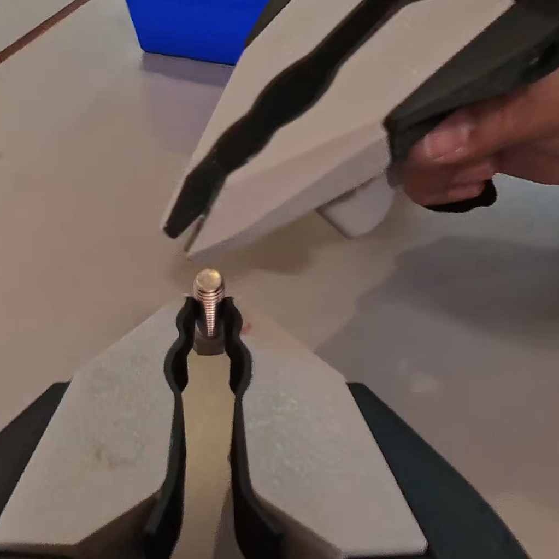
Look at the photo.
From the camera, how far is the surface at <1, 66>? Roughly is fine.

It's roughly 0.44 m from the lens.

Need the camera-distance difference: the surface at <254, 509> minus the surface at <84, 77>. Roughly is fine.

Just about -0.36 m.

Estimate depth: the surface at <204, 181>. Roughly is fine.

Roughly 0.14 m from the viewpoint.

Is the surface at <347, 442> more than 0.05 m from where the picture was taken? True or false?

True.

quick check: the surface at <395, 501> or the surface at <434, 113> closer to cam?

The surface at <395, 501>, by the look of it.

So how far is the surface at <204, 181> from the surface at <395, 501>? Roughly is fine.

~0.11 m

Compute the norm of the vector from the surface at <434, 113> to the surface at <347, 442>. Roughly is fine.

That's roughly 0.09 m.

